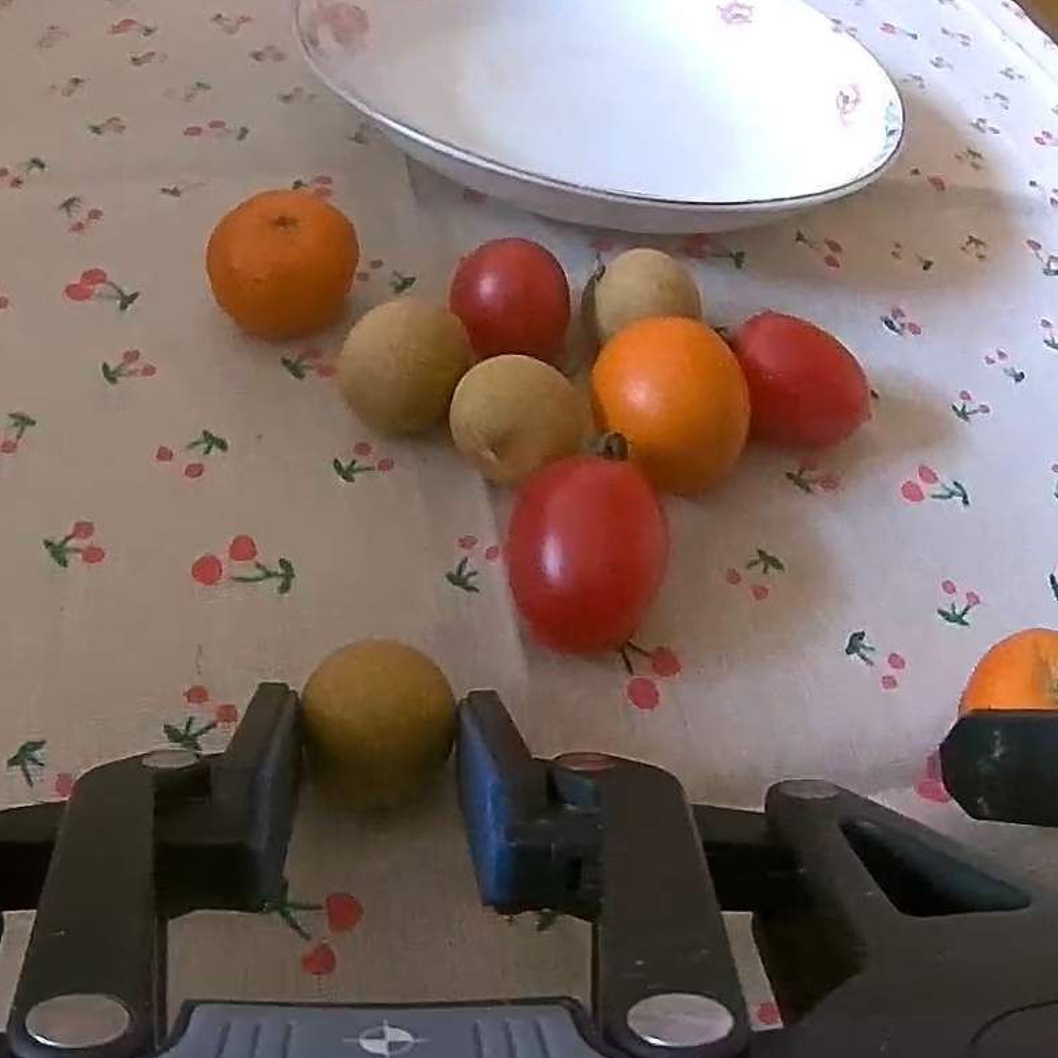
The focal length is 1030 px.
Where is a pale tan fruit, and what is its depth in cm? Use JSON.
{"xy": [406, 358], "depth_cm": 20.3}
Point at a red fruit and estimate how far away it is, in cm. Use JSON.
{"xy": [505, 290], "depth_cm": 21.8}
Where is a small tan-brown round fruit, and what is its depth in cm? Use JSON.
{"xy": [376, 703], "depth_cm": 14.5}
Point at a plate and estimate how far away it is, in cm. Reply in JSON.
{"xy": [589, 74], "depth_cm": 31.5}
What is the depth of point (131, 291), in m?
0.241
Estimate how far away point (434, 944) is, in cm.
15.0
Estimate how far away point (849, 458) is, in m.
0.222
